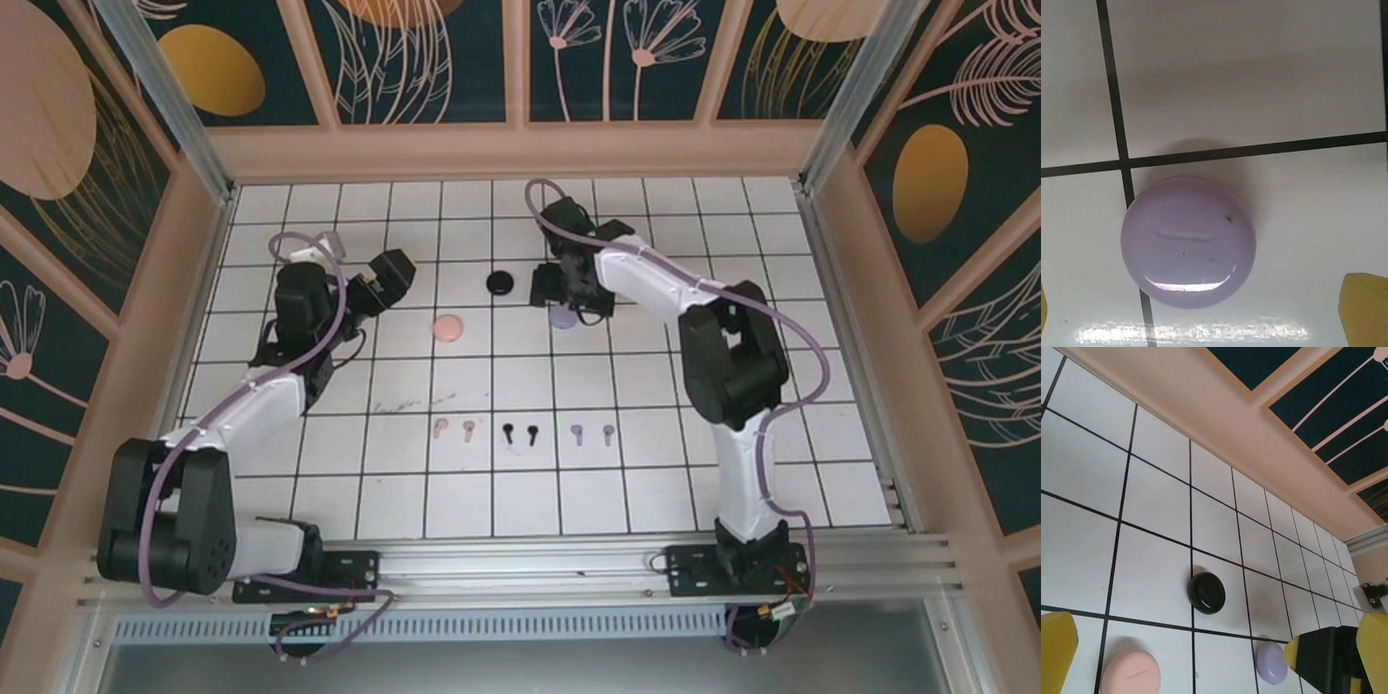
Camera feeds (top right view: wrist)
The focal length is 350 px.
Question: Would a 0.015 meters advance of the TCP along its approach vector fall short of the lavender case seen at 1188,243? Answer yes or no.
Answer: yes

